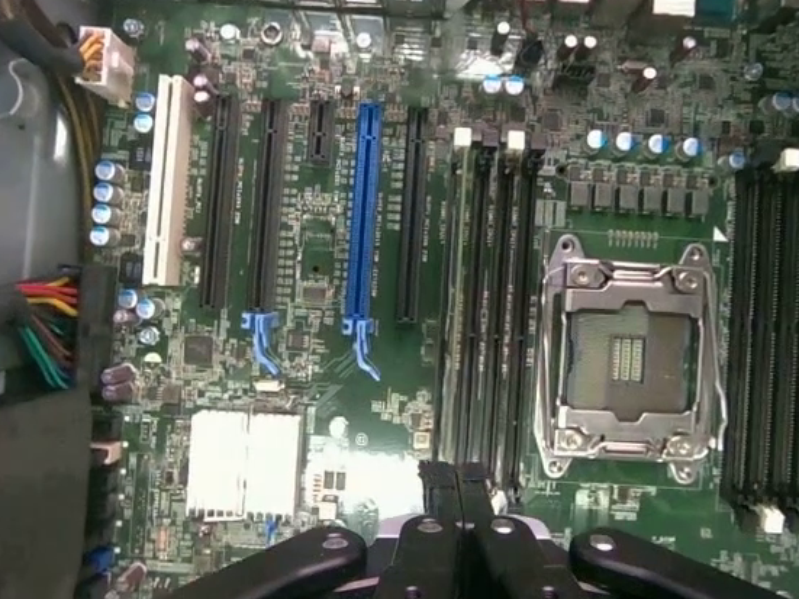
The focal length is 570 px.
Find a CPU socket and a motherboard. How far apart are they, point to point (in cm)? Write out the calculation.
CPU socket: at (628, 382), depth: about 24.1 cm
Motherboard: at (493, 237), depth: about 24.3 cm
Gap across the image: about 8.4 cm
Depth gap = 24.3 - 24.1 = 0.2 cm
Straight-line distance = sqrt(gap across the image^2 + depth gap^2) = sqrt(8.4^2 + 0.2^2) = 8.4 cm
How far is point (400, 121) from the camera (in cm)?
24.6
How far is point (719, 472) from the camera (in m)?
0.24
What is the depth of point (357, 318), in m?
0.23
